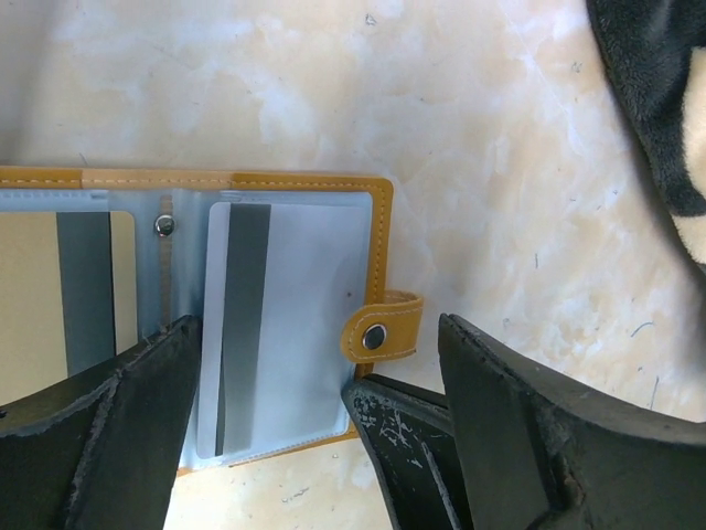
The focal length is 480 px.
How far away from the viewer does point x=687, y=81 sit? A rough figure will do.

About 20 cm.

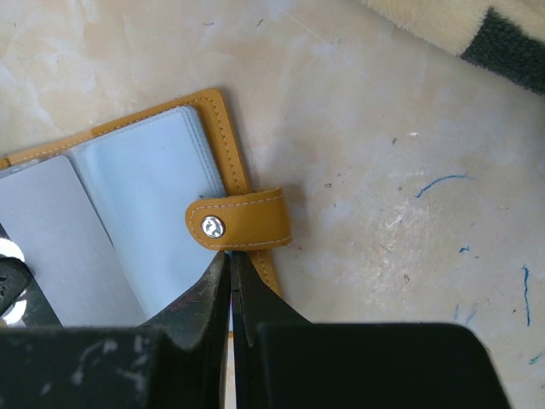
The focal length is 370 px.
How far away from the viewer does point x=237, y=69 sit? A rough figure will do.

About 14 cm.

